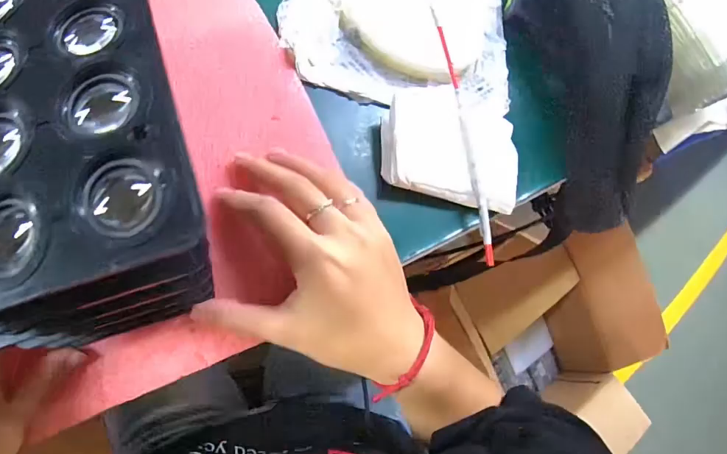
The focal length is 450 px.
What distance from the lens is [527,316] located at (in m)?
0.932

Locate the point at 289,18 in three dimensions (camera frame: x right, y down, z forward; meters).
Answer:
(-0.051, -0.165, 0.325)

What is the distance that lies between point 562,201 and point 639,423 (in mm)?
724

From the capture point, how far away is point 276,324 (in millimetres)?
236

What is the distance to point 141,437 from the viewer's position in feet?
1.447

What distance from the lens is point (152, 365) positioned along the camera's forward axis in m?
0.231

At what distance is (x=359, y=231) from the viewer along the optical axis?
0.819 feet

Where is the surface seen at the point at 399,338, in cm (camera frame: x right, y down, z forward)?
(2.1, 6.2, 25.0)

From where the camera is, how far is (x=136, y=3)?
0.347ft

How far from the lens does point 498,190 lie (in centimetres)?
32.7

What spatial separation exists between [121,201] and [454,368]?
27.0 cm

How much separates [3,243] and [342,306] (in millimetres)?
175

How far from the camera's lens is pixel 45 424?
195 mm

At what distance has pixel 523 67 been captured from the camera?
14.66 inches

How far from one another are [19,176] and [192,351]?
0.590 ft

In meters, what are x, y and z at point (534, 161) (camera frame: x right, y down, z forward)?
(0.153, -0.061, 0.380)
